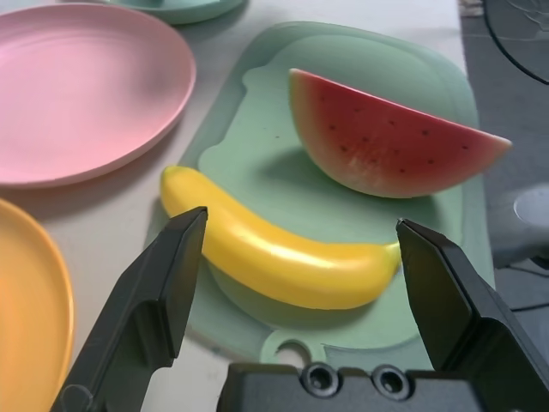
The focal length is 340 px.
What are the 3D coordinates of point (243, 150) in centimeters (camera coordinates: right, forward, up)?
(-2.3, 25.0, 4.2)

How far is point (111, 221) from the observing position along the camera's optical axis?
21.4 centimetres

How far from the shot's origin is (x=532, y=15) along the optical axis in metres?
1.82

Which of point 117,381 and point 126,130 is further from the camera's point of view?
point 126,130

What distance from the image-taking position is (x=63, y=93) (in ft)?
0.89

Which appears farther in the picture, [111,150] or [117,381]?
[111,150]

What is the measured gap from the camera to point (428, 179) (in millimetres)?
209

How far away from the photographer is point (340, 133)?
208 mm

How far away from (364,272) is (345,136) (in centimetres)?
8.4

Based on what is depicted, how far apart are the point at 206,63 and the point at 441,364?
29.6 centimetres

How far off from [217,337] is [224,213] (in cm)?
6.6

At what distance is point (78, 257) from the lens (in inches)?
7.87

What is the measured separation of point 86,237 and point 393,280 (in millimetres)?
187

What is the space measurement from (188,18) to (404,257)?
1.018ft

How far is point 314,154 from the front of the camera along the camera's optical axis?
219 mm

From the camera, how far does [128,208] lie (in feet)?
0.72

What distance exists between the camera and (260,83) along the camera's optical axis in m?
0.29

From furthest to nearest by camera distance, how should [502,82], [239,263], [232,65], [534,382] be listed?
[502,82] > [232,65] > [239,263] > [534,382]

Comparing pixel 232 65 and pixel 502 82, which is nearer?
pixel 232 65

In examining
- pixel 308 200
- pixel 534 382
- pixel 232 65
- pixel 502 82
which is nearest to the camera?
pixel 534 382

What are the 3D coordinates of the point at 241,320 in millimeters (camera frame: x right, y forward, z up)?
(-18, 185, -61)

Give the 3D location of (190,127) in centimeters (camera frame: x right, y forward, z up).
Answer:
(-6.5, 26.3, 6.2)

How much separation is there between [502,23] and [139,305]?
91.62 inches
